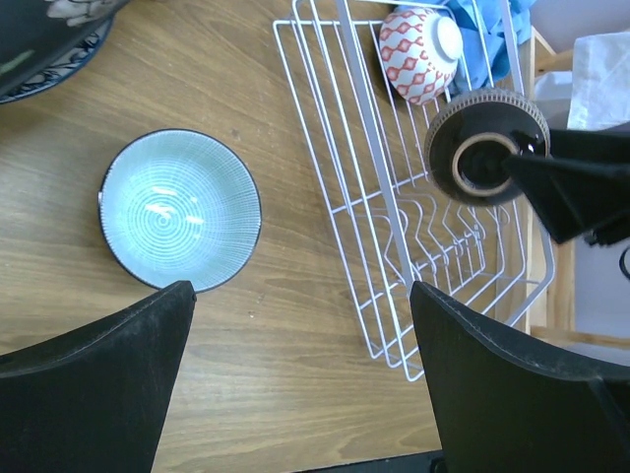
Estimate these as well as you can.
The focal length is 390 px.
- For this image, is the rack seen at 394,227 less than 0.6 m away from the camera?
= yes
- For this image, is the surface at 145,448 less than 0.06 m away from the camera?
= no
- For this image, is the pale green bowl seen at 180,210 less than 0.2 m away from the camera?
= no
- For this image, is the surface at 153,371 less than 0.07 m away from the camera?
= no
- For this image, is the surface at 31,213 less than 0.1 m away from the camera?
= no
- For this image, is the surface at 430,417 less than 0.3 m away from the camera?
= no
